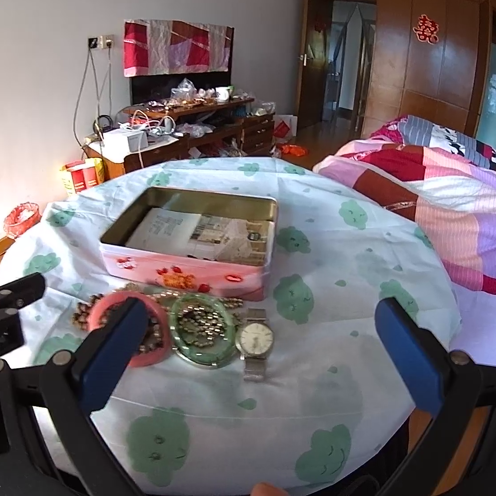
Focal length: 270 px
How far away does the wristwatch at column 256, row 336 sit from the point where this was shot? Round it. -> 22 cm
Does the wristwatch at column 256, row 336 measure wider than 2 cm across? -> yes
